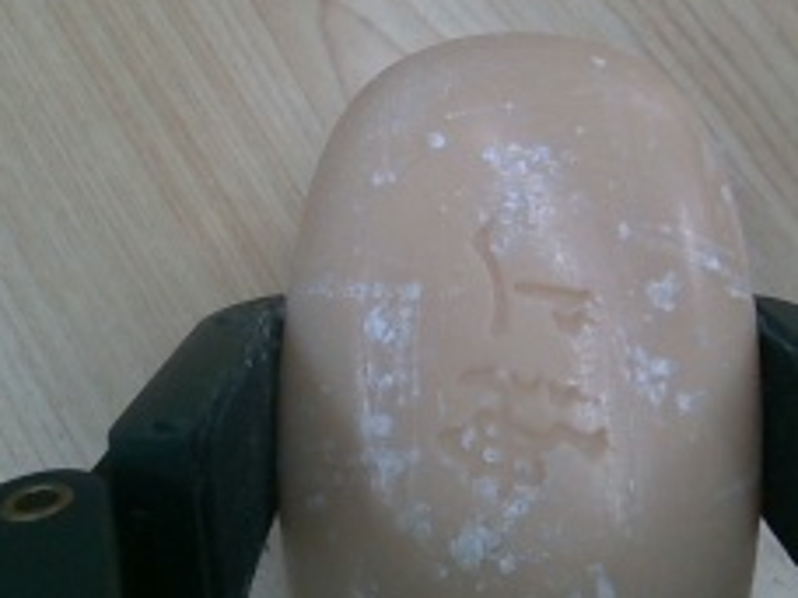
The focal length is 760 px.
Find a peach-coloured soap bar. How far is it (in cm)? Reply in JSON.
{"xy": [519, 428], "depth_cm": 6.9}
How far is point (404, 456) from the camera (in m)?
0.070
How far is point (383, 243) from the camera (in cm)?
7.5
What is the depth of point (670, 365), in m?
0.072
